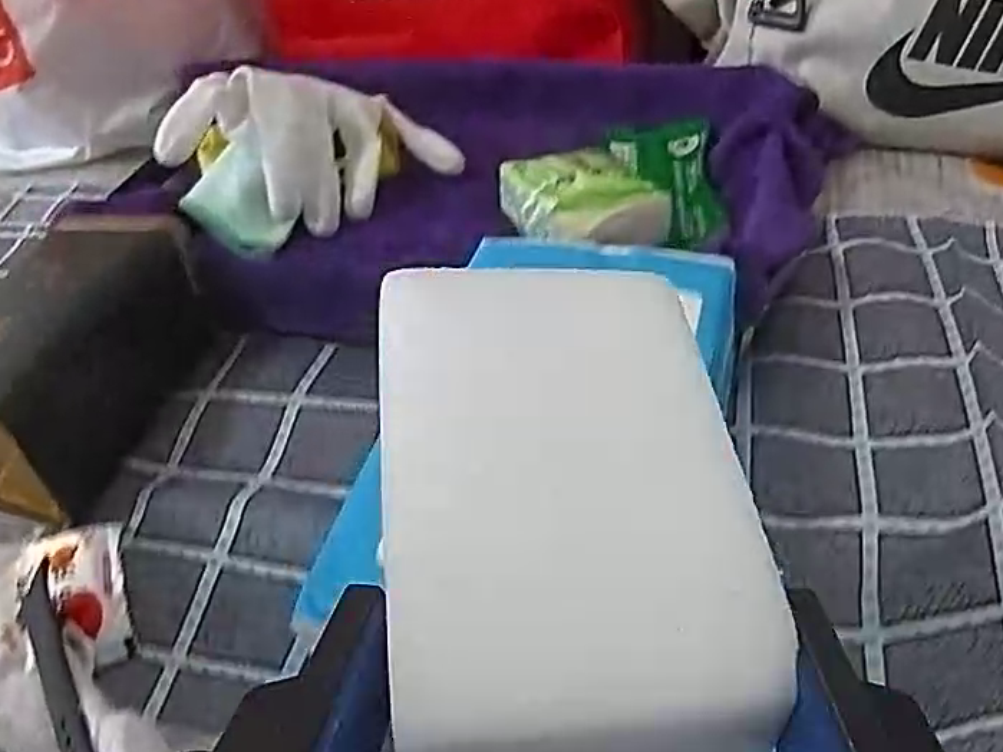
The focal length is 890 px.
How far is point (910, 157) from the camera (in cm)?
45.1
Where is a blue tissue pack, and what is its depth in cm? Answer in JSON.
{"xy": [702, 277], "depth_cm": 27.9}
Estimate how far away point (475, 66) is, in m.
0.479
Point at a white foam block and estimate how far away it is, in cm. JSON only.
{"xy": [590, 626], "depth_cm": 9.6}
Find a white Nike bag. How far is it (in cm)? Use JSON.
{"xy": [957, 5], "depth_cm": 39.1}
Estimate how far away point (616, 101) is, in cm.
46.5
